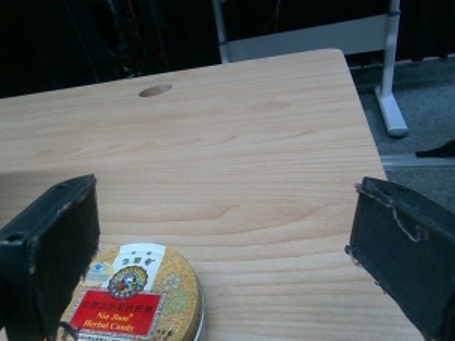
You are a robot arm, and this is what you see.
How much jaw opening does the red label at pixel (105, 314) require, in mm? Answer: 14 mm
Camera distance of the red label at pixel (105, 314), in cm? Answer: 13.4 cm
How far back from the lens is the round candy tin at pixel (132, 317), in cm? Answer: 13.0 cm
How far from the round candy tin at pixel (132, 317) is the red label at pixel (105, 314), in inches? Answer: 0.5 in
